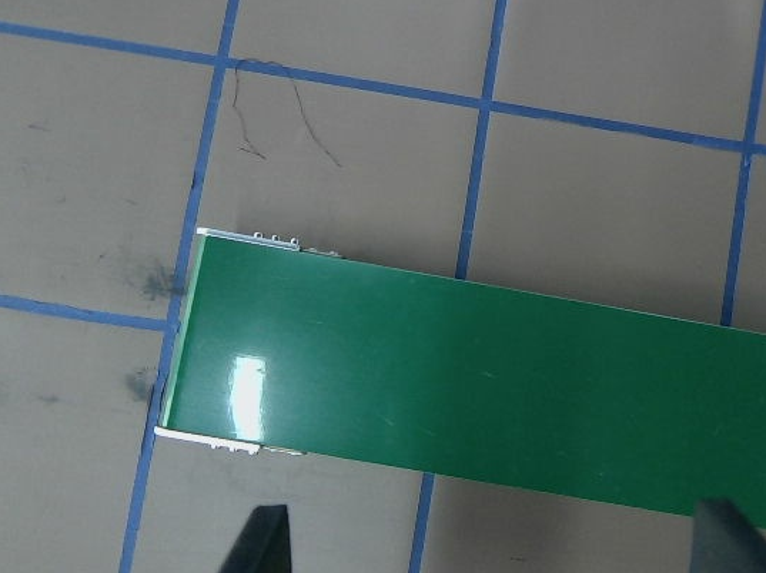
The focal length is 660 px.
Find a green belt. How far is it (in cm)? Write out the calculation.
Position in the image: (517, 394)
Opposite edges: (523, 488), (557, 299)
Apparent size = √((557 − 523)² + (488 − 299)²) = 192 px
Real size ≈ 14.7 cm
Depth = focal length × real size ÷ apparent size = 660 × 14.7 ÷ 192 = 50.5 cm
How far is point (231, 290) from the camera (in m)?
0.508
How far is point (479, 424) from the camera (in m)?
0.505
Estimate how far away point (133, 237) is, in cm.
57.7
